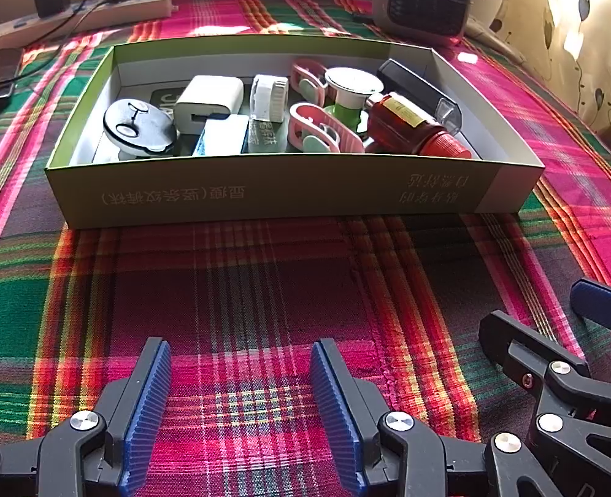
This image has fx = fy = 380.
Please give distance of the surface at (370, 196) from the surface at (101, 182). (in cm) Estimated: 11.3 centimeters.
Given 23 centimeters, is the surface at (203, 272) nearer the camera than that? yes
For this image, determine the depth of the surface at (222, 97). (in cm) Somewhere near 19.1 centimeters.
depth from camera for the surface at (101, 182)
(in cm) 12.9 centimeters, roughly.
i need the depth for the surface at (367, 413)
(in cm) Its depth is about 8.1 centimeters.
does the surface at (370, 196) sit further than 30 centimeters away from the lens no
